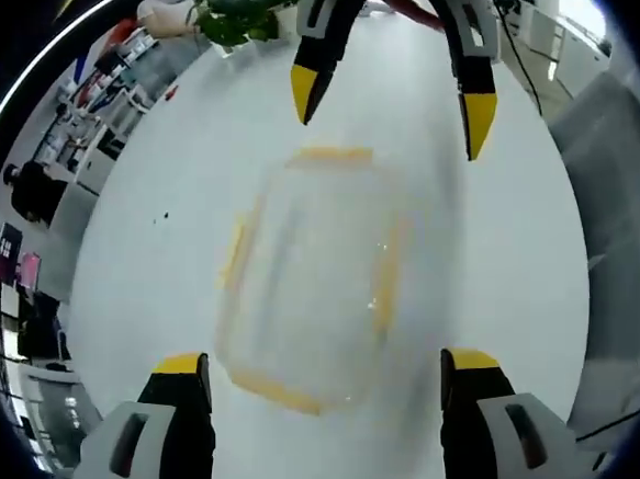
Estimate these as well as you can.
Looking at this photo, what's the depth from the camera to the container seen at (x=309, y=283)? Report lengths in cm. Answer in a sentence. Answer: The depth is 21.4 cm.
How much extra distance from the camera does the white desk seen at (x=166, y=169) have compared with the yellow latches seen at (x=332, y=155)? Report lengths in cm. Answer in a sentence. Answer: That's about 11.8 cm.
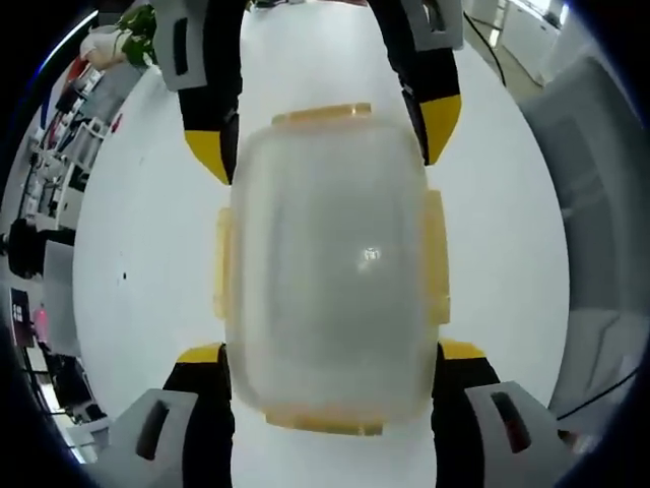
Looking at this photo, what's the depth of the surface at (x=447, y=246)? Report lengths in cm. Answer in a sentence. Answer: The depth is 15.4 cm.
